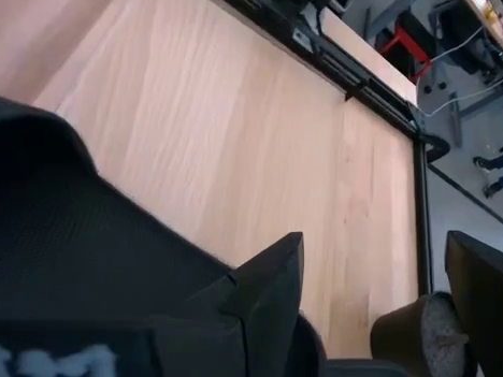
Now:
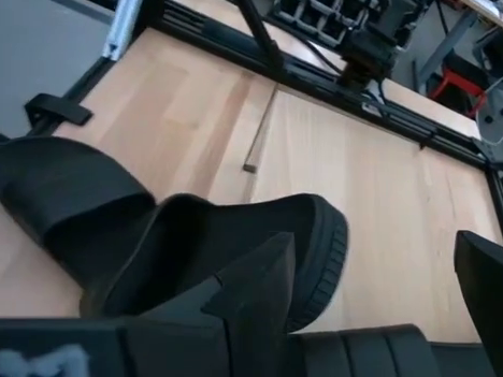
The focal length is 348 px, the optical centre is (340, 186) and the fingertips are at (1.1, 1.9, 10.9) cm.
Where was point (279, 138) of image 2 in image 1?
[138, 31]
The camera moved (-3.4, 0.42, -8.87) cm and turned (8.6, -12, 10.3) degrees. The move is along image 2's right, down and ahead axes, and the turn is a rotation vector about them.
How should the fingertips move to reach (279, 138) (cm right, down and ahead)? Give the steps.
Same point in image 1: (138, 31)
Lens distortion: small
With the camera's turn undone = (138, 31) rotated by (-8.6, 12, -10.3) degrees = (216, 128)
Parallax in x = 216 - 279 = -63 px
Pixels from centre = 216 - 340 = -124 px
Depth = (focal length · move right - pixels from centre · move ahead) / parallax = (348 · (-3.4) - (-124) · (-8.87)) / (-63) = (-1183.2 - 1099.88) / (-63) = -2283.08 / (-63) = 36.2 cm
Right of the camera = (x - centre x) · depth / focal length = (279 - 340) · 36.2 / 348 = -6.3 cm
Down from the camera = (y - centre y) · depth / focal length = (138 - 186) · 36.2 / 348 = -5.0 cm
From the fingertips = (right, down, depth) - fingertips = (-6.3, -5.0, 36.2) - (1.1, 1.9, 10.9) = (-7.4, -6.9, 25.3) cm
Would closing now pinch that exact spot? no
